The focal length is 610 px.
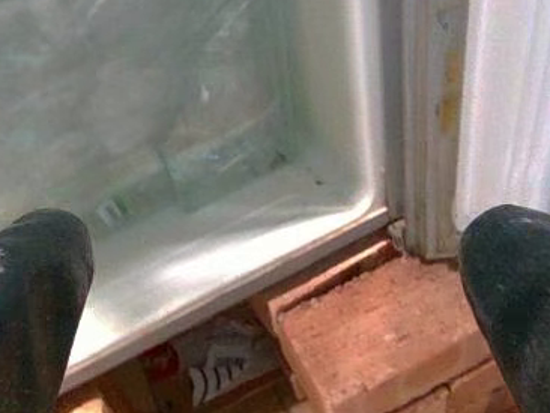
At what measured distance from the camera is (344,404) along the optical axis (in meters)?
0.45

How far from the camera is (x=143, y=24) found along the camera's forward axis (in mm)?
413

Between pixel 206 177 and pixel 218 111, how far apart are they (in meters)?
0.06

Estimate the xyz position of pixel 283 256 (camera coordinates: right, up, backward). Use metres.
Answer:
(0.006, -0.039, -0.487)

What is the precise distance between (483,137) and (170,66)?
0.726ft

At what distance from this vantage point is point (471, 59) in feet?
1.10

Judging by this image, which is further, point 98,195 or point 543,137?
point 98,195

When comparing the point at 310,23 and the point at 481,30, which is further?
the point at 310,23

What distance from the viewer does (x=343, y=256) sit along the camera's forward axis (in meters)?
0.51

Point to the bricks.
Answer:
[389,338]

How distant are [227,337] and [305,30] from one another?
0.40 m

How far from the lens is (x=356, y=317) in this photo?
48.8 centimetres

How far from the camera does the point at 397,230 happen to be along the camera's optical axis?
50.6cm

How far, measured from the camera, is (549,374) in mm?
77

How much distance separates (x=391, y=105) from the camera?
1.357ft

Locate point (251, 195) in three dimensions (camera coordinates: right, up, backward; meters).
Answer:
(-0.021, 0.009, -0.530)

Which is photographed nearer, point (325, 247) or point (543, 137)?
point (543, 137)

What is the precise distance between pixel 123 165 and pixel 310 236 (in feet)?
0.51
